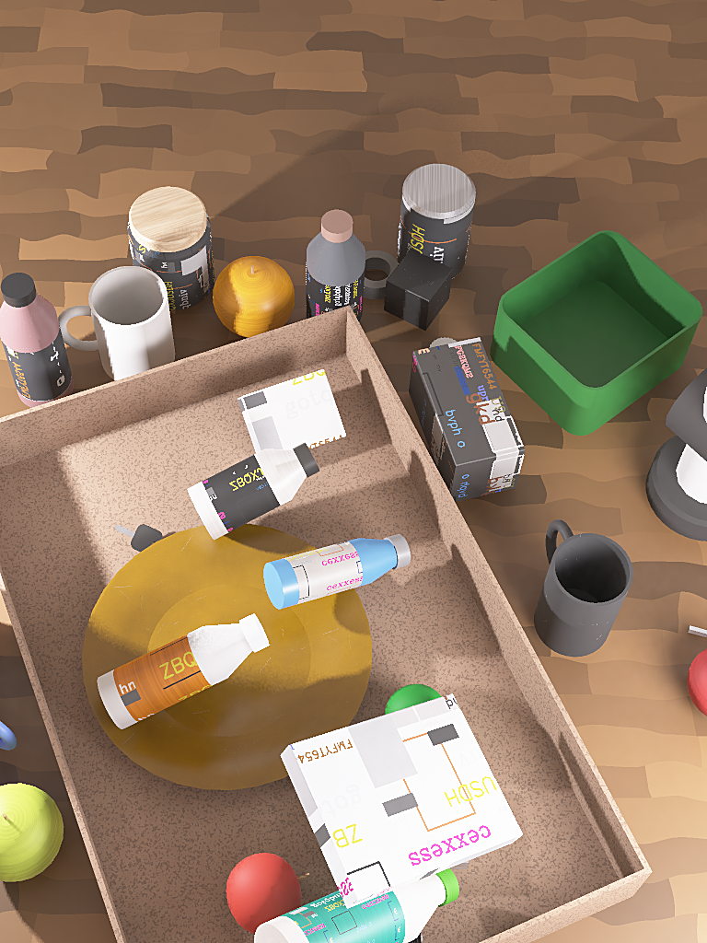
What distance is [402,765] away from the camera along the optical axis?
3.606 feet

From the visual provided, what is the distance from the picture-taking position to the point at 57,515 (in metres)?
1.315

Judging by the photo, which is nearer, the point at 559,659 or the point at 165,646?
the point at 165,646

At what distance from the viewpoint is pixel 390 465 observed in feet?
4.444

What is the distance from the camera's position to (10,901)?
3.715ft

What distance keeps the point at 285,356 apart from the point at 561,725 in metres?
0.462

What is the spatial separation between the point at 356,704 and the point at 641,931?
0.298 meters

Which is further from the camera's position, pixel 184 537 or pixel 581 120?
pixel 581 120

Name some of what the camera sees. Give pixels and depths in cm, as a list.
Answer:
- bin [594,331]: 144.6 cm
- bottle [365,918]: 103.8 cm

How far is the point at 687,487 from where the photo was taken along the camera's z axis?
1305 millimetres

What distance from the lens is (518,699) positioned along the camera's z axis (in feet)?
4.046

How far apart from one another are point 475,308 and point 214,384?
293 millimetres

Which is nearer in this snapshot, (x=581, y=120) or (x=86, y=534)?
(x=86, y=534)

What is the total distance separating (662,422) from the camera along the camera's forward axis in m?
1.394

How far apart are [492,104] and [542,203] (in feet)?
0.521

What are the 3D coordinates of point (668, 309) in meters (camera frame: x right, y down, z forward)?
(0.321, -0.165, 1.417)

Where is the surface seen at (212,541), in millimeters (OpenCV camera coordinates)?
(-131, 65, 1285)

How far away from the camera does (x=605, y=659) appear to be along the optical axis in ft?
4.129
